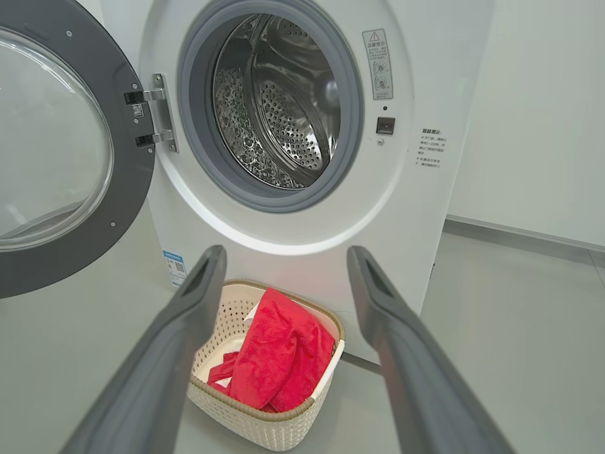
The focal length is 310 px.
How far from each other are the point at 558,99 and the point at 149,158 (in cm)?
93.7

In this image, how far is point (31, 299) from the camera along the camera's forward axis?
716 millimetres

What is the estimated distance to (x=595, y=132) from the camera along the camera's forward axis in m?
0.783

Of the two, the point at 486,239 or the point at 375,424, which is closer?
the point at 375,424

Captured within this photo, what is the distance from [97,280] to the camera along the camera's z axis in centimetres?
79.9

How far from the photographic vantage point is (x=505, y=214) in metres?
0.953

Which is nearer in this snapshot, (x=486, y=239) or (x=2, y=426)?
(x=2, y=426)

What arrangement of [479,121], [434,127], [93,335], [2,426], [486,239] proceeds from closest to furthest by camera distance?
[434,127] → [2,426] → [93,335] → [479,121] → [486,239]

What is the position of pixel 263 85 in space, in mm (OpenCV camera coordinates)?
(-106, -372, 831)

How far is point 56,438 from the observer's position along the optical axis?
43.4 cm

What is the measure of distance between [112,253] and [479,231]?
3.988ft

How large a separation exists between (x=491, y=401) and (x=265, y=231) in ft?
1.664

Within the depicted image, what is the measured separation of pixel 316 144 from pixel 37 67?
59.3 centimetres

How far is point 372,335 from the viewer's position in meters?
0.091

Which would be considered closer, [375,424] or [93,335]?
[375,424]

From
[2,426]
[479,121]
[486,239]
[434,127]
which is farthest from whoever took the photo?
[486,239]

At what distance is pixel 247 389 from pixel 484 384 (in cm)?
44.7

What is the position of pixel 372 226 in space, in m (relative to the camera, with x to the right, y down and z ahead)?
(0.099, -0.001, 0.454)

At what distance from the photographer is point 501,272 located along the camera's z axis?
89.9cm

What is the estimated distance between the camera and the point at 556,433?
19.59 inches

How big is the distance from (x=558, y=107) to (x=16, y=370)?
135.5 centimetres

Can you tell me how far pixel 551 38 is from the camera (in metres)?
0.744

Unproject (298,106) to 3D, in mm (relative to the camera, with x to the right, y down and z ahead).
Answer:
(-13, -308, 812)
